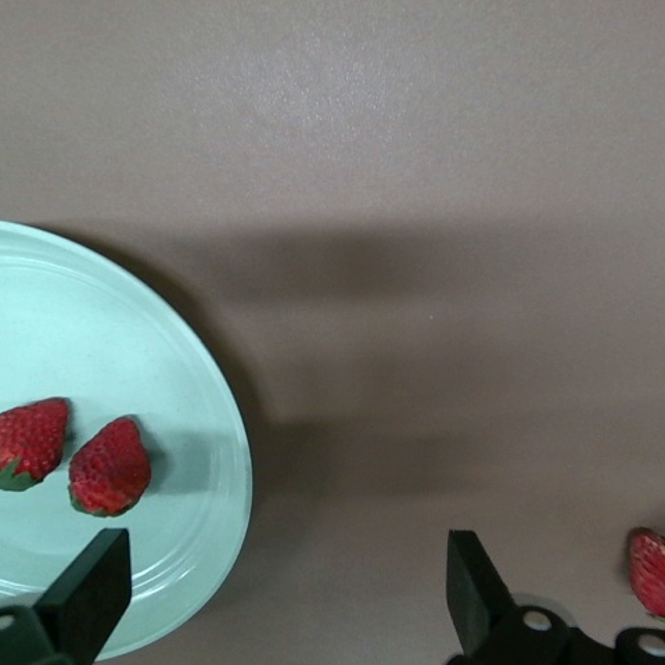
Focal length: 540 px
Is the red strawberry @ (17, 450) less than 300 mm away from the gripper tips or not? Yes
Could you estimate how far the pale mint plate @ (2, 315) is from the camera? 216 mm
Is the pale mint plate @ (2, 315) left or right of the gripper, and by how much? Left by 120 mm
up or down in the picture so the gripper points at the pale mint plate @ (2, 315) Up
